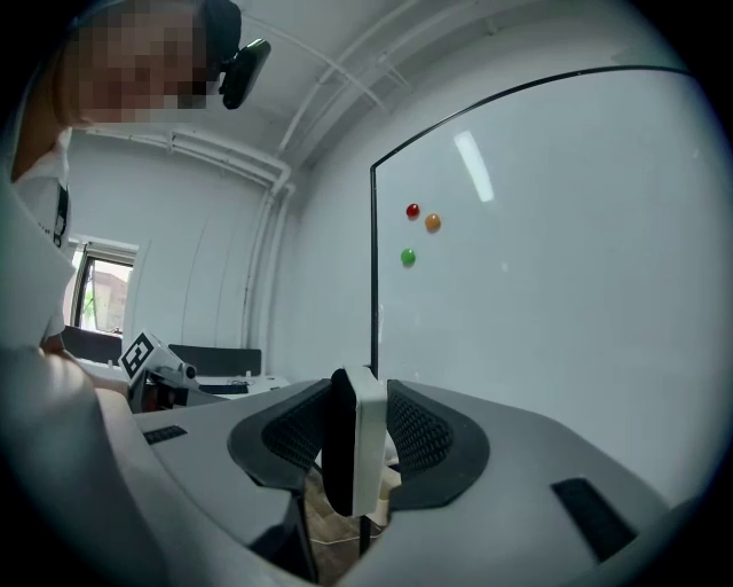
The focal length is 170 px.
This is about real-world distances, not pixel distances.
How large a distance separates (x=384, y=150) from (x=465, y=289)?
1.304 m

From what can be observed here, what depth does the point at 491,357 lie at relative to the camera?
0.663ft

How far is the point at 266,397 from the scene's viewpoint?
2.95 inches

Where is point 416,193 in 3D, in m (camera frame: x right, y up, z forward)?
(0.111, 0.223, 0.336)

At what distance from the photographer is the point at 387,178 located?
410 mm

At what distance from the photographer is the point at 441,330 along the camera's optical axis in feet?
0.868

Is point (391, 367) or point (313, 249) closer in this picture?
point (391, 367)

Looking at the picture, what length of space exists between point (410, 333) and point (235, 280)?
1.708 metres

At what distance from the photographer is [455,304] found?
0.253 m

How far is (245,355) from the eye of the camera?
1289 millimetres

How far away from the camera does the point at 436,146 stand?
30.3cm

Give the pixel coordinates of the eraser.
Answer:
(369,431)

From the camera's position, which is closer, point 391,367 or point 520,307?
point 520,307

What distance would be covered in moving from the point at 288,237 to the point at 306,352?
128.6 centimetres

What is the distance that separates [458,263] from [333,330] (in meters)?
0.935

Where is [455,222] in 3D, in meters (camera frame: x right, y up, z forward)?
(0.156, 0.126, 0.266)

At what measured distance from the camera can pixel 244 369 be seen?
1.252 m

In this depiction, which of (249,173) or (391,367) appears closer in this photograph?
(391,367)
